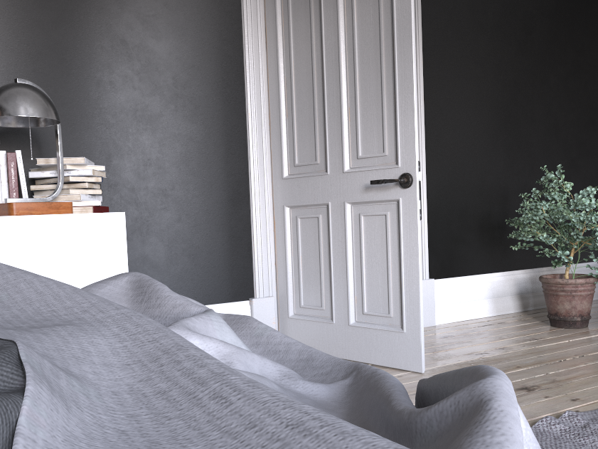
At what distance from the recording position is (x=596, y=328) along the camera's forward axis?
4.22 m

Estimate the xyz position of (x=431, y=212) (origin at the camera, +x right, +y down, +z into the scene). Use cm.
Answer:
(96, -9, 460)

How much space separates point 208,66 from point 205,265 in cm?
117

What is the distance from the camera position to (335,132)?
356cm

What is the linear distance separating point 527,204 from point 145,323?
13.5ft

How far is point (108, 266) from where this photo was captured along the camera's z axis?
2795mm

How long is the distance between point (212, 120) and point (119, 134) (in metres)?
0.56

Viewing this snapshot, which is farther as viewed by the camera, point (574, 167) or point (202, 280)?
point (574, 167)

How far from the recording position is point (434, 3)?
182 inches

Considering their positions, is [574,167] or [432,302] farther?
[574,167]

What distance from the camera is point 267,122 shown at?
12.9ft

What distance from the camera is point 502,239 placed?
16.3ft

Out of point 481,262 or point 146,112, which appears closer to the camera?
point 146,112

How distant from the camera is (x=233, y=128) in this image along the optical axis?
382 centimetres

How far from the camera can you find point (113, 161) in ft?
11.4

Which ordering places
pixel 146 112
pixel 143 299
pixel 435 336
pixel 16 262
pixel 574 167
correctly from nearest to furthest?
pixel 143 299 < pixel 16 262 < pixel 146 112 < pixel 435 336 < pixel 574 167

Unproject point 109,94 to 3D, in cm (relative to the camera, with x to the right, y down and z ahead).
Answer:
(-104, -71, 345)

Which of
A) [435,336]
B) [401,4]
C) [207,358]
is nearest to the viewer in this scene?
[207,358]

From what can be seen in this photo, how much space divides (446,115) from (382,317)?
6.32 ft

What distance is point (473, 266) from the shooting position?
189 inches

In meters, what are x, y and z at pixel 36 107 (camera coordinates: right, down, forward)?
(-1.09, -0.48, 2.62)

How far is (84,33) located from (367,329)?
2.21 m

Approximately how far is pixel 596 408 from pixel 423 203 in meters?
2.18
